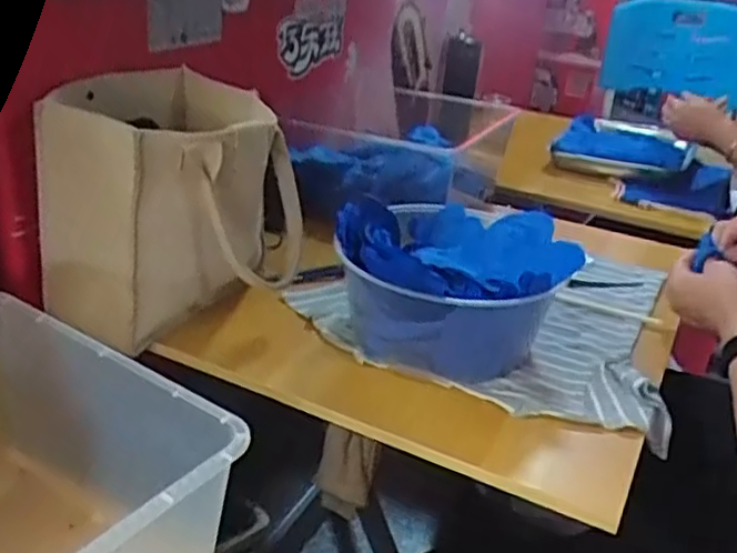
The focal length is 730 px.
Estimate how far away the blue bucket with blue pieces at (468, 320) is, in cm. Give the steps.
Edges: (336, 252), (585, 254)
Actual span ≈ 24.9 cm
Apparent span = √((585 − 336)² + (254 − 252)²) = 249 px
Depth = focal length × actual span ÷ apparent span = 730 × 24.9 ÷ 249 = 73.0 cm
